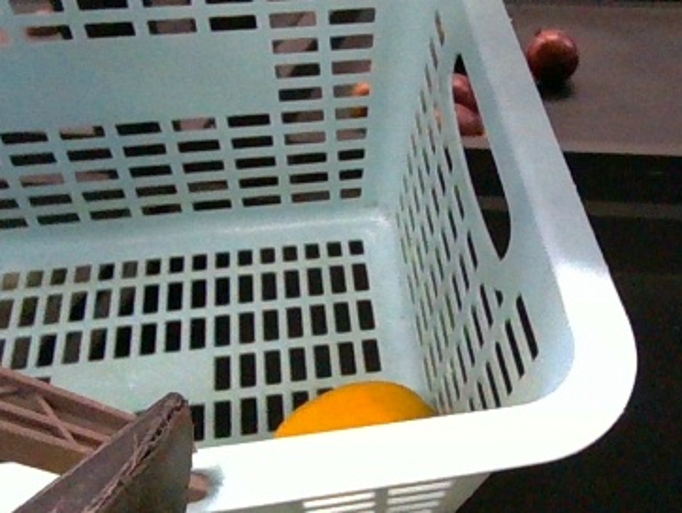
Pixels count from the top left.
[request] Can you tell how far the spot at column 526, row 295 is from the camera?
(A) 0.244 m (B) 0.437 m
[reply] A
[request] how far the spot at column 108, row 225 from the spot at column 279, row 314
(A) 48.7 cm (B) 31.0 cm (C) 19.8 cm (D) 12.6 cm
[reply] D
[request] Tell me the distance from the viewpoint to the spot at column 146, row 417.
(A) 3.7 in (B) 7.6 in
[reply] A
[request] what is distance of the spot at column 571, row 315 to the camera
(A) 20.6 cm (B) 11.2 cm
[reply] A
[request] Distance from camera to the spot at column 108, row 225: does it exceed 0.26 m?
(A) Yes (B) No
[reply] A
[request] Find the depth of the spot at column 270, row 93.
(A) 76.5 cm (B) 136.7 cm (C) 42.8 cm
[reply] C
